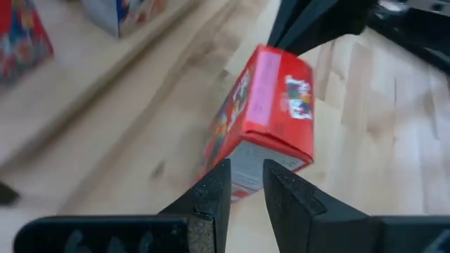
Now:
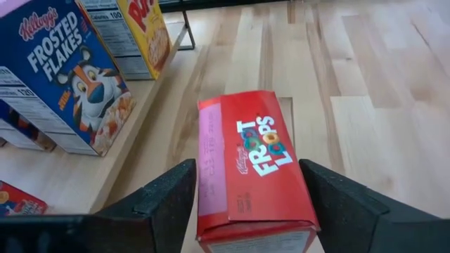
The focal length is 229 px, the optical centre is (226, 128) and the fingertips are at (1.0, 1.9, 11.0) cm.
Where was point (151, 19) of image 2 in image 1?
out of view
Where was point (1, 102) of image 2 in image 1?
out of view
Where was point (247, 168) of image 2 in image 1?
[286, 108]
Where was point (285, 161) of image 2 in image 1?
[308, 116]
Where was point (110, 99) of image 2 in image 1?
out of view
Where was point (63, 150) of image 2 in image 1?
[84, 10]
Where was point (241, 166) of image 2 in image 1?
[283, 104]
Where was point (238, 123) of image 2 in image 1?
[288, 76]
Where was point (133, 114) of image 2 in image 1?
[159, 18]
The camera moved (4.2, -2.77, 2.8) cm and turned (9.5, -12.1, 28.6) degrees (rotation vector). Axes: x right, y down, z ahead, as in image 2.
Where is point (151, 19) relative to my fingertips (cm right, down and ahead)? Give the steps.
Match in image 1: out of view, so can't triangulate
Estimated depth ≈ 25.4 cm
Right of the camera ≈ -8.5 cm
Down from the camera ≈ -12.3 cm
From the fingertips = (right, down, depth) − fingertips = (-8.5, -12.3, 25.4) − (1.0, 1.9, 11.0) = (-9.5, -14.2, 14.4) cm
Between the fingers? no
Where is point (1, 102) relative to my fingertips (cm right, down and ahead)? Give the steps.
Match in image 1: out of view, so can't triangulate
Estimated depth ≈ 17.9 cm
Right of the camera ≈ -17.9 cm
Down from the camera ≈ -2.0 cm
From the fingertips = (right, down, depth) − fingertips = (-17.9, -2.0, 17.9) − (1.0, 1.9, 11.0) = (-18.9, -3.9, 6.9) cm
Between the fingers? no
